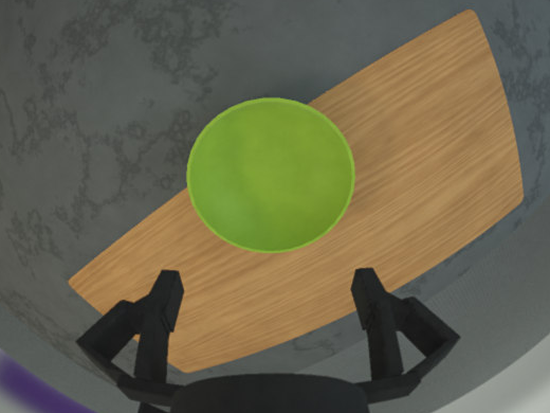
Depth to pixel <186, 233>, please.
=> About 12.4 in from the camera.
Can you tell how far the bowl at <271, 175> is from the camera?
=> It's about 11.0 in away.
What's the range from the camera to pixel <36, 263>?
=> About 13.6 in.
